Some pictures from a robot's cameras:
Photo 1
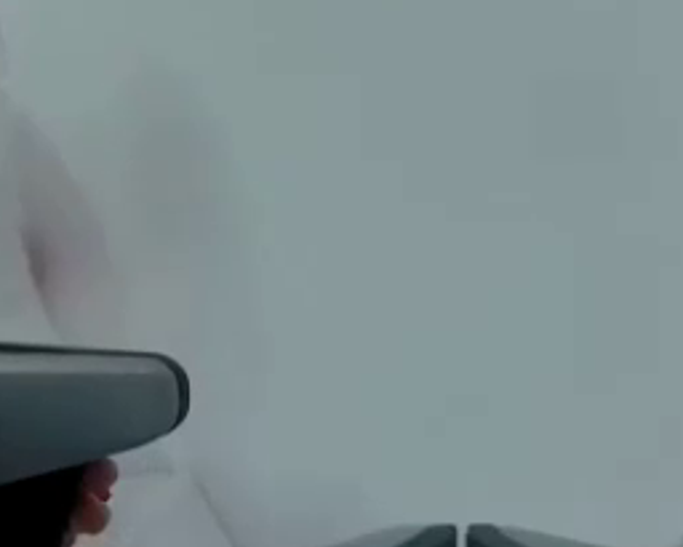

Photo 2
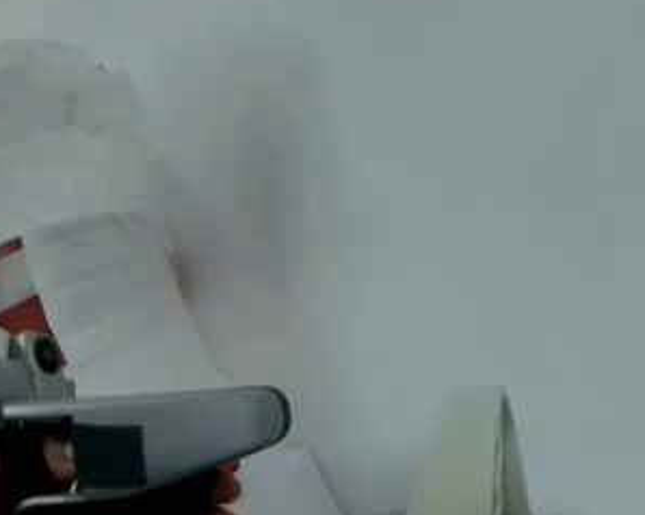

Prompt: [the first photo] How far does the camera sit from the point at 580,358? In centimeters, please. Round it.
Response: The depth is 41cm.

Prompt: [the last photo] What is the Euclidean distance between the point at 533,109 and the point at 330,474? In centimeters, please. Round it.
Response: That's roughly 54cm.

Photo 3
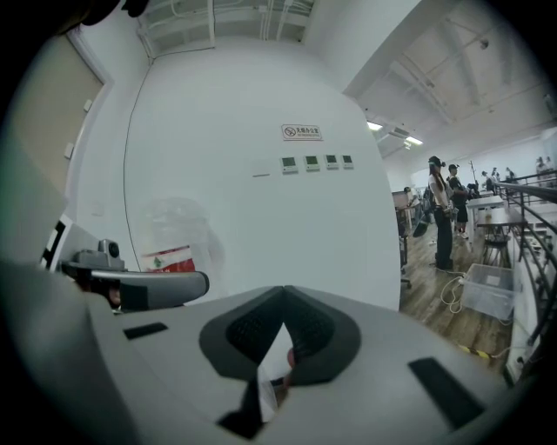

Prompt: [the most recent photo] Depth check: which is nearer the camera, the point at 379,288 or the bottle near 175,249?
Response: The bottle near 175,249 is nearer.

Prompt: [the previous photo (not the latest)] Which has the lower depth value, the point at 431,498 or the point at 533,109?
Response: The point at 431,498 is closer to the camera.

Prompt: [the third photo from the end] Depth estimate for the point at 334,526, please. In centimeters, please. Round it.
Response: That's 44cm.

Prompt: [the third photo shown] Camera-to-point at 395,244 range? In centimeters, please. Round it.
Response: It's 82cm away.

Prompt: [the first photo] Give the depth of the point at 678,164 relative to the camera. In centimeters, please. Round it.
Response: 37cm or so.

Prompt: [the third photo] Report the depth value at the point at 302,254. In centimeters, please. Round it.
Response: The depth is 65cm.

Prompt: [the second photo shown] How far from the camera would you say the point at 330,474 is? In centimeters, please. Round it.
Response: 42cm or so.

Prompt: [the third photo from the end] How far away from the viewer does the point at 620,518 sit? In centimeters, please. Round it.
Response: Its depth is about 46cm.

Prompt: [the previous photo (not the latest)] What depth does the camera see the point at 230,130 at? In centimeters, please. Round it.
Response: Depth: 39cm.

